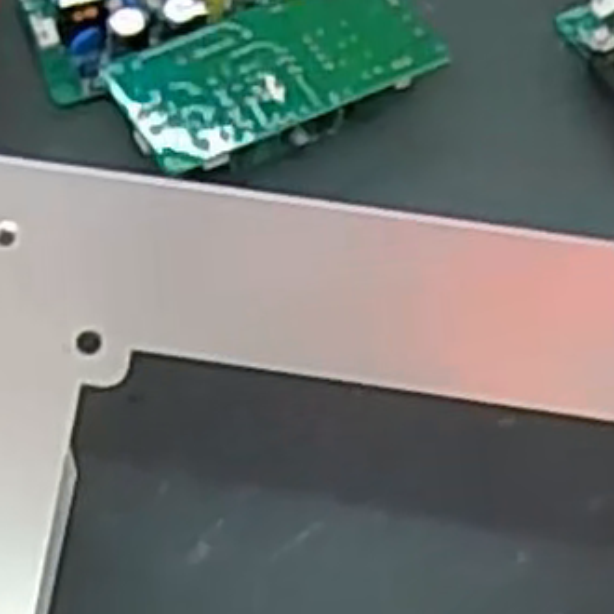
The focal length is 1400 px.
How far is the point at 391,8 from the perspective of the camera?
1.697 ft

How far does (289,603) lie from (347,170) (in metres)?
0.155

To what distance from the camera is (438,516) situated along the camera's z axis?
468mm

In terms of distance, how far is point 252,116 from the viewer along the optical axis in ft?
1.613

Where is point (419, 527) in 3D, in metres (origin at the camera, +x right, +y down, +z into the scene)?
(0.036, 0.072, 0.466)

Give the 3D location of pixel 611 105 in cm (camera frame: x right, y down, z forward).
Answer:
(11.2, -7.5, 52.8)

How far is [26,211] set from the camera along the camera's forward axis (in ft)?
1.253

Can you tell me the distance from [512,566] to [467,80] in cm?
18.4

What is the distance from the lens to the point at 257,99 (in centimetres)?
49.4

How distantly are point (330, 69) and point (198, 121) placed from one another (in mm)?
53

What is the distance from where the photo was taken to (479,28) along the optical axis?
54.9 cm

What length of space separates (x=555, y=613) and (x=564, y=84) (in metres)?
0.199

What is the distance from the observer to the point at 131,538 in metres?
0.457

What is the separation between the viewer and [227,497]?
464 mm

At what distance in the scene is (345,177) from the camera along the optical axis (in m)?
0.504

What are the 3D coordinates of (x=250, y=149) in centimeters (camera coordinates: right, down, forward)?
(-2.0, -5.6, 49.7)
